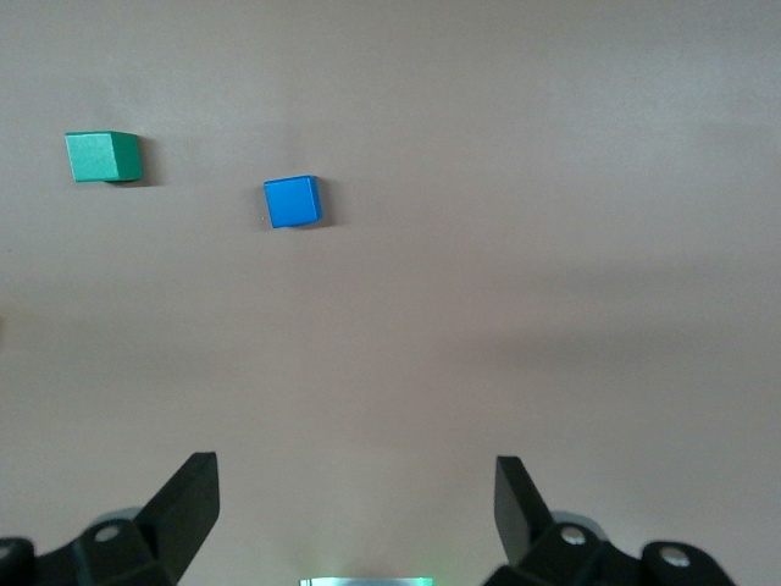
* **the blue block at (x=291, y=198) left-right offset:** left 9 cm
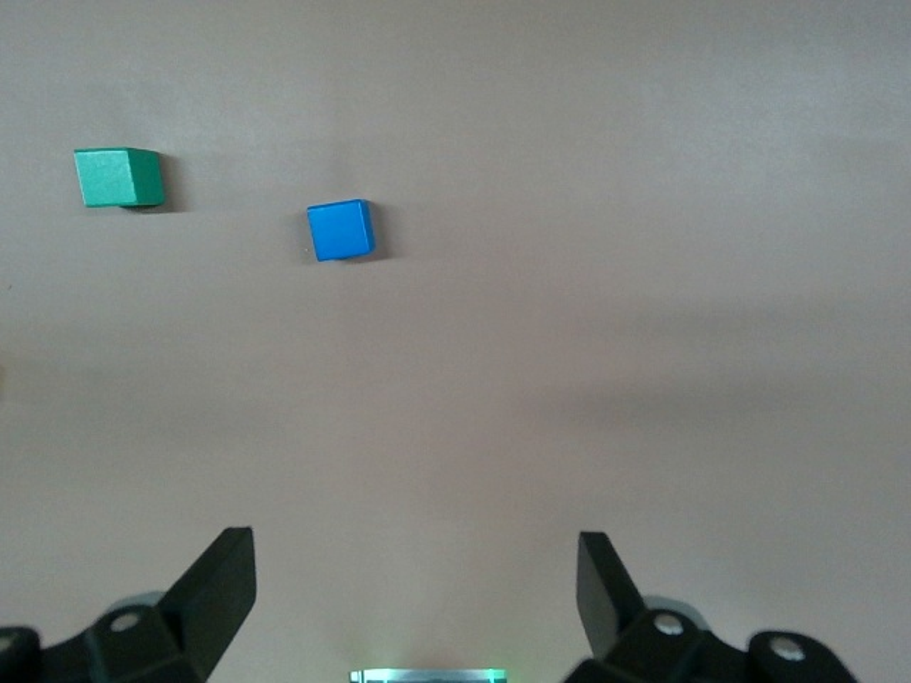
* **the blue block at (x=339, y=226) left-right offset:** left 9 cm
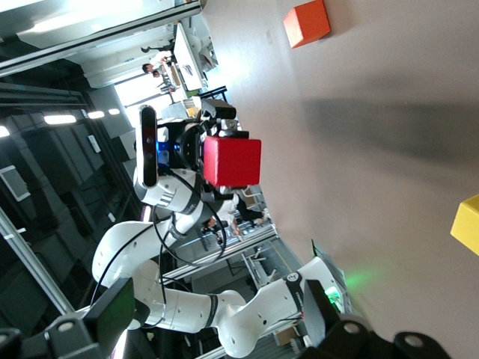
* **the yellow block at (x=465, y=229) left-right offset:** right 23 cm
